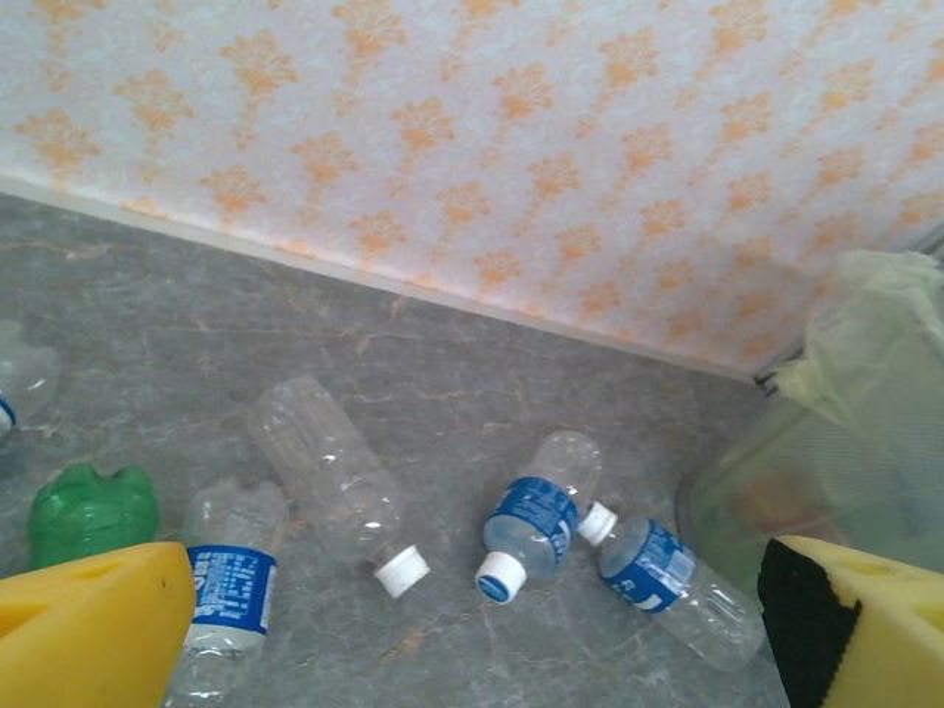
which way does the green plastic bottle at pixel (89, 509) need to move to get to the white cap at pixel (401, 571)? left or right?
[a] right
[b] left
=> [a] right
If the goal is to widen the gap to the white cap at pixel (401, 571), should the gripper travel up or down in the image?
[a] down
[b] up
=> [b] up
